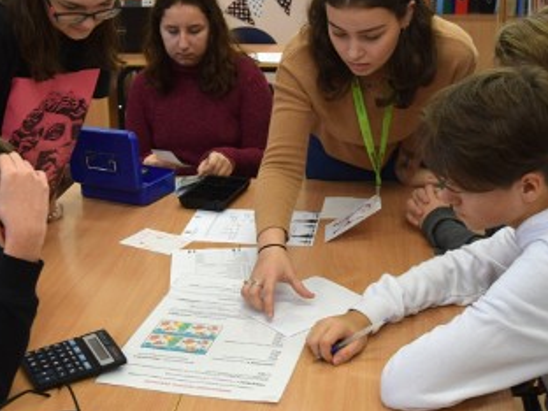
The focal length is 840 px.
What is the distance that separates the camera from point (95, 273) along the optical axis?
5.61 feet

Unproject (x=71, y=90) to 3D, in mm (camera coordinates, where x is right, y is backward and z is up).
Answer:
(-464, -1908, 263)

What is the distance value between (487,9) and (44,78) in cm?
388

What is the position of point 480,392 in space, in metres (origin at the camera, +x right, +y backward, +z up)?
(0.29, -1.22, -0.27)

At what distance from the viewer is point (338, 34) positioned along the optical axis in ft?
5.78

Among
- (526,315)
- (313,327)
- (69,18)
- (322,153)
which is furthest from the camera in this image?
(322,153)

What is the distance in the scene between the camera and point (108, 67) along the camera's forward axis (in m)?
2.05

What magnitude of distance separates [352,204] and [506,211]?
2.60ft

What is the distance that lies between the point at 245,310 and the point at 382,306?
25 cm

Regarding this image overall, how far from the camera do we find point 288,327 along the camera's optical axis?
1.48 metres

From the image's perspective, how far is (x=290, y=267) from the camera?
1593 millimetres

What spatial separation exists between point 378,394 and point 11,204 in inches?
24.8

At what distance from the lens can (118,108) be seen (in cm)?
412

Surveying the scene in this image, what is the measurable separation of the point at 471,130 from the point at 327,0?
0.63 meters

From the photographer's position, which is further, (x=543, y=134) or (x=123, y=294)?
(x=123, y=294)

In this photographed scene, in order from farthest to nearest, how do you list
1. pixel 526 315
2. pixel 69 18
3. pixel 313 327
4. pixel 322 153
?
1. pixel 322 153
2. pixel 69 18
3. pixel 313 327
4. pixel 526 315

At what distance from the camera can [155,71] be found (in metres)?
2.71

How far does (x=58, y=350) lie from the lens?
4.53 ft

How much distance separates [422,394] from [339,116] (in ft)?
2.98

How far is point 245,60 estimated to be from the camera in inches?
109

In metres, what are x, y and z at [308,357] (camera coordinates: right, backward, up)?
(0.06, -1.39, -0.25)

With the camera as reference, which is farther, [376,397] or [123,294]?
[123,294]
